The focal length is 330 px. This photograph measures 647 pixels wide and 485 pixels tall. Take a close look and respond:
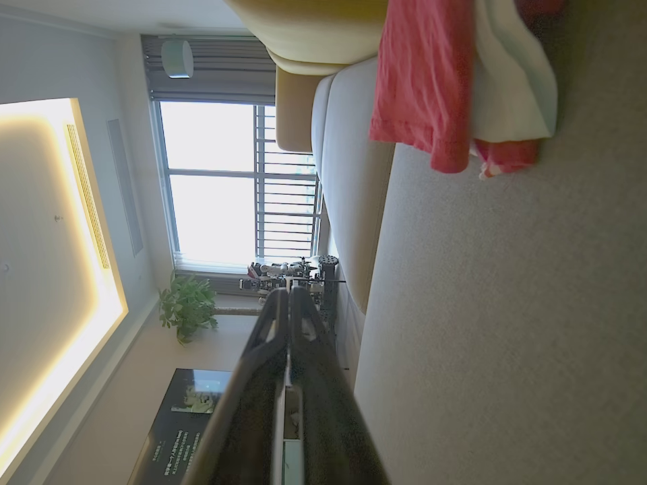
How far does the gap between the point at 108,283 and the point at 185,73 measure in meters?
2.27

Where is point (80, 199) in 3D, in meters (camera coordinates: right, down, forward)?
(-2.312, -0.419, 2.944)

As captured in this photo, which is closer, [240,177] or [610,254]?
[610,254]

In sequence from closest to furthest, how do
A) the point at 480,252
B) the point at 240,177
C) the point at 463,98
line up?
1. the point at 463,98
2. the point at 480,252
3. the point at 240,177

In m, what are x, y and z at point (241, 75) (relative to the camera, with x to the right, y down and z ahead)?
(-0.861, -1.750, 3.527)

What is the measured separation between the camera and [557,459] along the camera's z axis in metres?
0.16

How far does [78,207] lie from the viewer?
2926 millimetres

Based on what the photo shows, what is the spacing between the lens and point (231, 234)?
173.80 inches

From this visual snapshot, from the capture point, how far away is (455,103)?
0.18 meters

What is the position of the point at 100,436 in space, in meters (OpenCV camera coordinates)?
(-1.984, 1.737, 2.603)

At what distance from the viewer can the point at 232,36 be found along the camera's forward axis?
10.660 ft

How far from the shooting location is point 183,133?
383.6cm

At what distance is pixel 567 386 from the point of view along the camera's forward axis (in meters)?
0.15

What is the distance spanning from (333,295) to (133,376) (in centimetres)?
226.4

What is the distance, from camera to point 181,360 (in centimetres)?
337.4

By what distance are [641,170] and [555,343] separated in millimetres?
80

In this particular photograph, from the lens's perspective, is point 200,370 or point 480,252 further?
point 200,370

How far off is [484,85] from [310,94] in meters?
2.79

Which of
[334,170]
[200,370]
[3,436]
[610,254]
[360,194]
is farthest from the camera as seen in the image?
[200,370]

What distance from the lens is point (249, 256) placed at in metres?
4.56

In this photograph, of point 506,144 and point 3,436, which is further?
point 3,436

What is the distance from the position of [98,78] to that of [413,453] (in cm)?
391.4

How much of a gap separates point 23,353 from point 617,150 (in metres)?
3.35
